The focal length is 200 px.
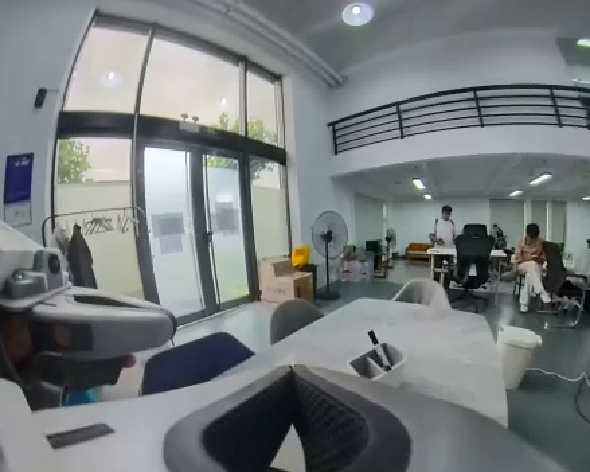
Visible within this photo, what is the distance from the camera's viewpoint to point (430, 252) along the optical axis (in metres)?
2.778

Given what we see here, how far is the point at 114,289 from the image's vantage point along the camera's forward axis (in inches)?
67.42

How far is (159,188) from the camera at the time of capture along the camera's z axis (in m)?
2.200

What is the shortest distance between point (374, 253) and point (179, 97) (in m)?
5.382

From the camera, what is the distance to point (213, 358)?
495 millimetres

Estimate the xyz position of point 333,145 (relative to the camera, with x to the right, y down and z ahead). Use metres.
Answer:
(0.887, -2.099, 4.543)

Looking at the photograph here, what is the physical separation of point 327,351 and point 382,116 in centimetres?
448.2

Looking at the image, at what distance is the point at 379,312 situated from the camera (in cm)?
79.7

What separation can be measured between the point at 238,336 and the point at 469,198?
23.150ft

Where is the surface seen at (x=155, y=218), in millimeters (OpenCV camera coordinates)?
(-1658, -253, 2154)

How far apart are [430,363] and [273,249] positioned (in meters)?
3.245

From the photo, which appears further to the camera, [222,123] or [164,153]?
[222,123]

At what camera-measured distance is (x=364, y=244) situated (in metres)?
5.803

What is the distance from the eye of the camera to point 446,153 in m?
2.823

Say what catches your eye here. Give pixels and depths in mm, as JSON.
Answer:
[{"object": "container", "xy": [376, 361], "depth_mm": 411}]

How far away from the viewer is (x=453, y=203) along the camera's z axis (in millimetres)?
5396

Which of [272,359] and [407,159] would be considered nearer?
[272,359]

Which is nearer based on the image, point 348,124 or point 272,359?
point 272,359
